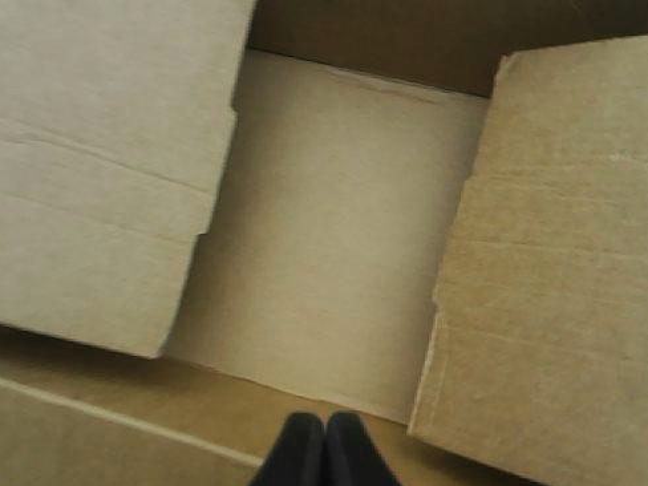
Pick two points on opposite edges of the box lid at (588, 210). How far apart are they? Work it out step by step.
True size ~ 15.6 cm
Endpoints: (533, 478), (624, 39)
Size in the image = sqrt((624 - 533)**2 + (478 - 39)**2) = 448 px
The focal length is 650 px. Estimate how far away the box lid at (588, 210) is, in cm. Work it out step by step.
Depth = focal length * true size / size in the image = 650 * 15.6 / 448 = 22.6 cm
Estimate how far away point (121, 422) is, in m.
0.21
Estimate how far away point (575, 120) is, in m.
0.24
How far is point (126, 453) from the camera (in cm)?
20.9
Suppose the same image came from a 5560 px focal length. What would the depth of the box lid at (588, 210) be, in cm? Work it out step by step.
Depth = focal length * true size / size in the image = 5560 * 15.6 / 448 = 193.6 cm
